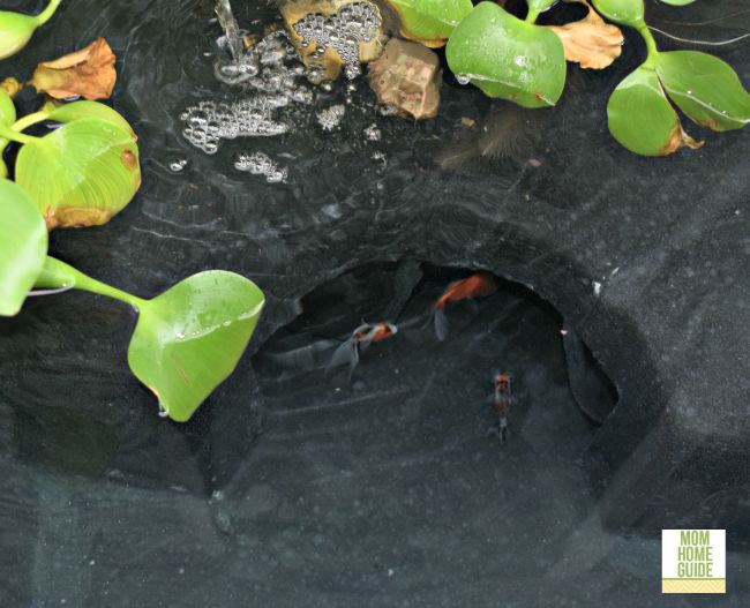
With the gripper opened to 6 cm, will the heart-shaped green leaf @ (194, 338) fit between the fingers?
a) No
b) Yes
a
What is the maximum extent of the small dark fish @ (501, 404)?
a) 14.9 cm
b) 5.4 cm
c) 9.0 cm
b
